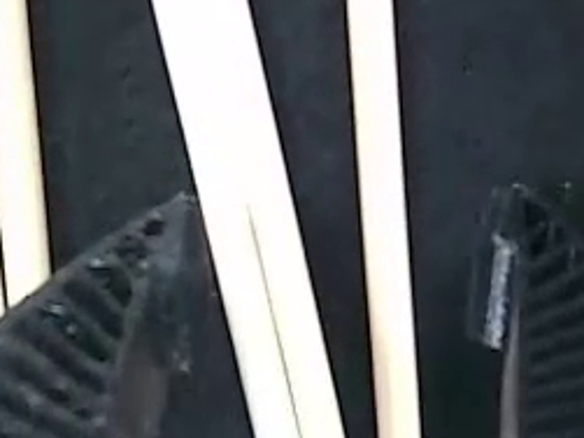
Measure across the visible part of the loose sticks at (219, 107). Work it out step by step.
Actual size ≈ 1.2 cm
Opposite edges: (180, 117), (269, 96)
Apparent size = √((269 − 180)² + (117 − 96)²) = 91 px
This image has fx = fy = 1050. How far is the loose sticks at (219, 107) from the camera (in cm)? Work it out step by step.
Distance = focal length × actual size / apparent size = 1050 × 1.2 / 91 = 13.8 cm
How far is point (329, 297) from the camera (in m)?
0.15
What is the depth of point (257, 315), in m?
0.15
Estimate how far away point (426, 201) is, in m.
0.14
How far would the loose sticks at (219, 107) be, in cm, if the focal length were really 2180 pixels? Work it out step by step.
Distance = focal length × actual size / apparent size = 2180 × 1.2 / 91 = 28.7 cm
